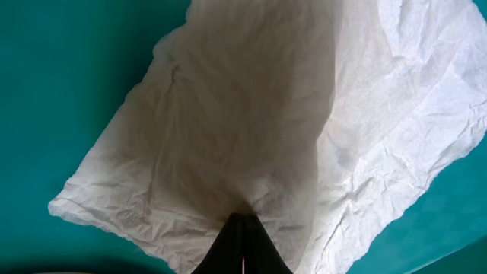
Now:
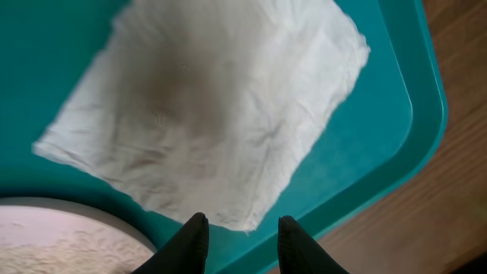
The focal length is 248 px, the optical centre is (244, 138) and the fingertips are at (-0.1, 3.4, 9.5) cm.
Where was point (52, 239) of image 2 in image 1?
out of view
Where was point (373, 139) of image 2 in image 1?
out of view
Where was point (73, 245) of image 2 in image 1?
out of view
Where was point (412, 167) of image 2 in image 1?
out of view
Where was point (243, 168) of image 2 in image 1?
[310, 234]
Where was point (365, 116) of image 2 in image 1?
out of view
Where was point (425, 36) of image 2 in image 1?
out of view
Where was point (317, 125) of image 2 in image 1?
[416, 185]
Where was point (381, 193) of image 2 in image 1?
out of view
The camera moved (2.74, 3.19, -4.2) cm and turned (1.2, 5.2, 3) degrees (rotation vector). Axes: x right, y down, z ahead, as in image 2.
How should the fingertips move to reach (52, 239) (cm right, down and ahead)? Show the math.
Match in image 1: out of view, so can't triangulate
Estimated depth ≈ 16.4 cm
Right of the camera ≈ -12.9 cm
Down from the camera ≈ 6.8 cm
Offset = (right, down, depth) - fingertips = (-12.9, 6.8, 16.4) - (-0.1, 3.4, 9.5) = (-12.8, 3.4, 6.9) cm
Between the fingers? no
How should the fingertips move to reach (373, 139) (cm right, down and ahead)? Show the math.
Match in image 1: out of view, so can't triangulate
Estimated depth ≈ 19.2 cm
Right of the camera = (x - centre x) * depth / focal length = (373 - 244) * 19.2 / 248 = 10.0 cm
Down from the camera = (y - centre y) * depth / focal length = (139 - 138) * 19.2 / 248 = 0.1 cm
Offset = (right, down, depth) - fingertips = (10.0, 0.1, 19.2) - (-0.1, 3.4, 9.5) = (10.1, -3.3, 9.7) cm
Between the fingers? no
